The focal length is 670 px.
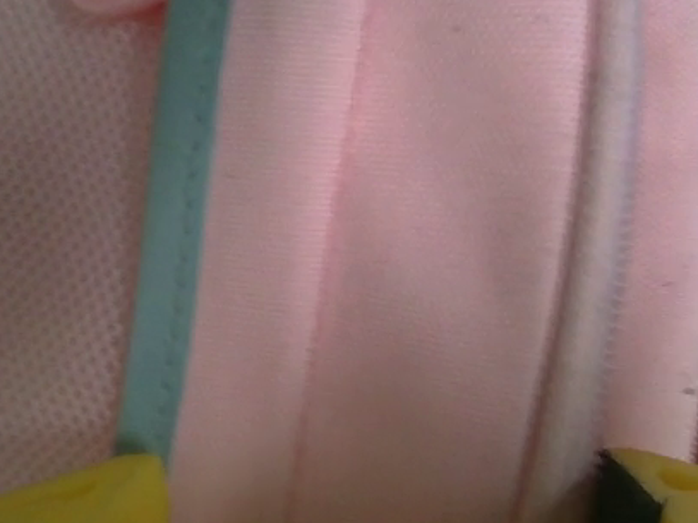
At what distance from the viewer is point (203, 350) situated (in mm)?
89

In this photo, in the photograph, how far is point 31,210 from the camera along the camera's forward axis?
0.089m

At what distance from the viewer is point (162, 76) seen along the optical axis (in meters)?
0.086

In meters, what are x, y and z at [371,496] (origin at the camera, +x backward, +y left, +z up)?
(-0.094, -0.003, -0.033)

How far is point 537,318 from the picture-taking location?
0.091 m

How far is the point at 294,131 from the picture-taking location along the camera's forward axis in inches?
3.47

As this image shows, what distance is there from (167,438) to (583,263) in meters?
0.060

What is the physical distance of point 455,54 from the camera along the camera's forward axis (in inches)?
3.75

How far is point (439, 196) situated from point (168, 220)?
0.037m

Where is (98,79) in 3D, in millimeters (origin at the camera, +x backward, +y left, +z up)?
(-89, 33, 24)

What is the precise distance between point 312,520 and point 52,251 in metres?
0.051

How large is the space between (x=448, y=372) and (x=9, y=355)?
0.059 m

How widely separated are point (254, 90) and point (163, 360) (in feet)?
0.122

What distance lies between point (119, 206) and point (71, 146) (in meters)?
0.010

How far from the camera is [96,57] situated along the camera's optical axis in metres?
0.089

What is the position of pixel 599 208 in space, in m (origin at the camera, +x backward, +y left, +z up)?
(-0.090, -0.034, 0.007)

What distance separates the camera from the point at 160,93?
8.6cm

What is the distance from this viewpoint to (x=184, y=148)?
0.086 metres
